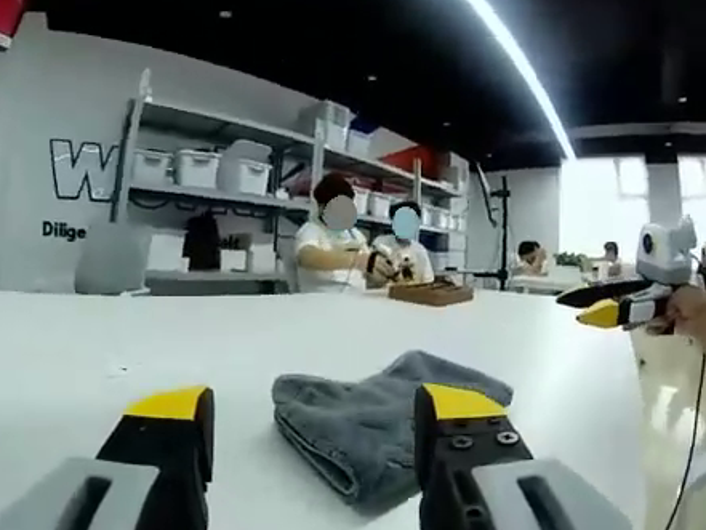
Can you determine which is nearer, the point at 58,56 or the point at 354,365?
the point at 354,365

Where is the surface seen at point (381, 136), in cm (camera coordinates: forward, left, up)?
(452.2, -43.3, 178.1)

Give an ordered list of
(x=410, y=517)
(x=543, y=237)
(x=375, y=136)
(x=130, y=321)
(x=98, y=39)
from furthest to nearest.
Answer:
(x=543, y=237)
(x=375, y=136)
(x=98, y=39)
(x=130, y=321)
(x=410, y=517)

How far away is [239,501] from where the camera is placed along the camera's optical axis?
0.209 meters

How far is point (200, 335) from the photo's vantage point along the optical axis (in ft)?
2.104

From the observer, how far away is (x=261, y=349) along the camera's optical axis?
0.609 metres

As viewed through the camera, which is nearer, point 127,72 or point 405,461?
point 405,461

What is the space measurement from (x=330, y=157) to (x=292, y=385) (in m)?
3.061

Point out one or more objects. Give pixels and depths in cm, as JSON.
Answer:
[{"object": "gray towel", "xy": [378, 421], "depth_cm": 27.7}, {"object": "white table", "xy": [34, 370], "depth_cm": 29.2}]

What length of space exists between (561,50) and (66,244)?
4905 millimetres

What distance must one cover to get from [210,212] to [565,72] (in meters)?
4.139

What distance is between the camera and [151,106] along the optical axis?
177.6cm

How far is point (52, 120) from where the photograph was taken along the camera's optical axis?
1.616 meters

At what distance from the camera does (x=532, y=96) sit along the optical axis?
11.564 ft

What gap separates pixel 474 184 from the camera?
5.818 m

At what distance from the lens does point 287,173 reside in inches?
131.05

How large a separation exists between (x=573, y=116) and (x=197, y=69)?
496.6 centimetres

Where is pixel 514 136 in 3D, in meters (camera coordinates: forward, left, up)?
(4.839, -2.709, 2.017)
